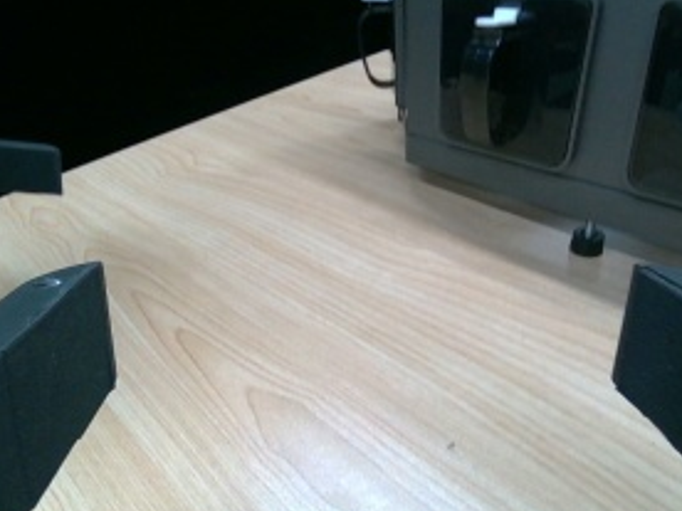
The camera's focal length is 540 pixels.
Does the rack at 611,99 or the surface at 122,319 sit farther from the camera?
surface at 122,319
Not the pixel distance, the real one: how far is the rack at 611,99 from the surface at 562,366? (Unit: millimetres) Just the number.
110
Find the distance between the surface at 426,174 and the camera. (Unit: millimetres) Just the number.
354
